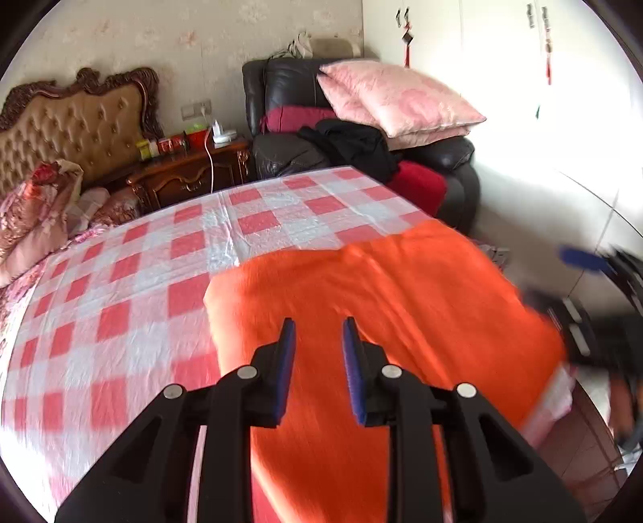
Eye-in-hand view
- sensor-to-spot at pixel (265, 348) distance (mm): 93
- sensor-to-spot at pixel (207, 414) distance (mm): 63
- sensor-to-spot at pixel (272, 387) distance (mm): 73
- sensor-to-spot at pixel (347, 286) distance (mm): 207
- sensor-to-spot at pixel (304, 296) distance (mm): 197
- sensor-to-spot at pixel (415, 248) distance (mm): 234
